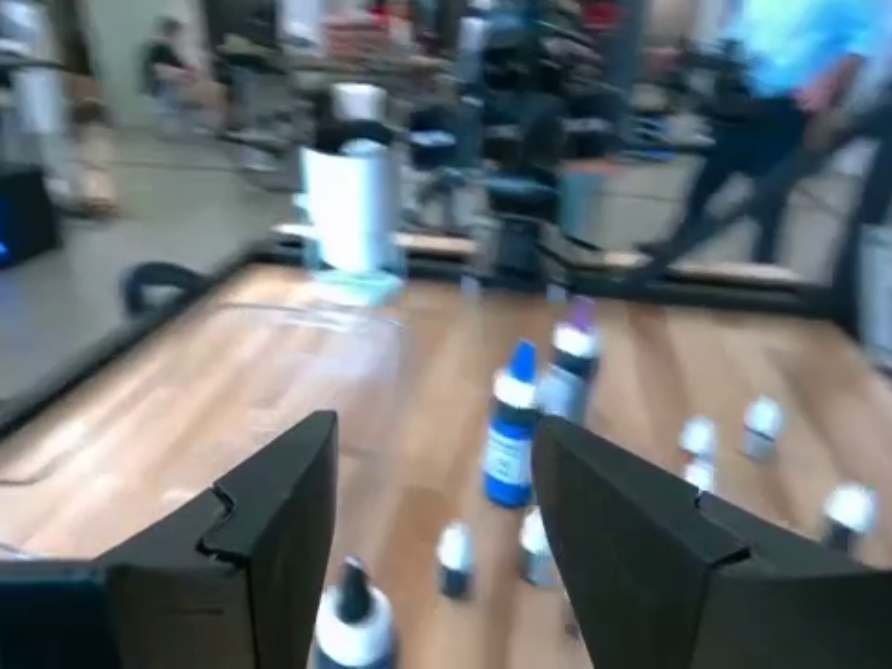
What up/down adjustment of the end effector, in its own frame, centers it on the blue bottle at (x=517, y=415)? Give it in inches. down 4.8
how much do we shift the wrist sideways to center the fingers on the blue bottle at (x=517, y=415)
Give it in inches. right 2.8
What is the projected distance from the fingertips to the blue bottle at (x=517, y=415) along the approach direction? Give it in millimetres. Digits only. 253
